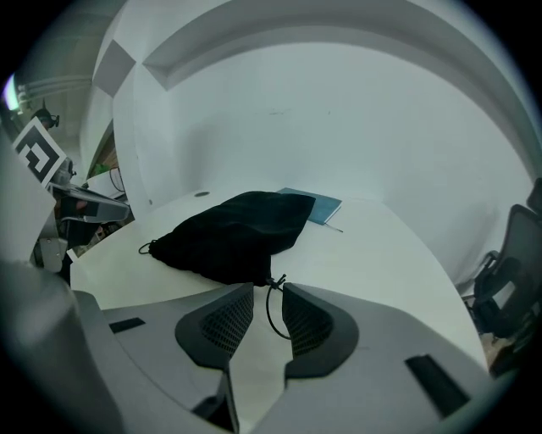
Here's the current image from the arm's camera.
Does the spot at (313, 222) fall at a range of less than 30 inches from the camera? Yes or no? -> yes
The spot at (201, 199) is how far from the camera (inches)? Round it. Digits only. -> 16
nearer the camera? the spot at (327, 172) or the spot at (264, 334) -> spot at (264, 334)
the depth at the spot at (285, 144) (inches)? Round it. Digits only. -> 15
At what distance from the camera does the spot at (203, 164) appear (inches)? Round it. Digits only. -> 20
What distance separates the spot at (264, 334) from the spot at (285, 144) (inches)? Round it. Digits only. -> 18
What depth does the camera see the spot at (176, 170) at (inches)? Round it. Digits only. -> 22
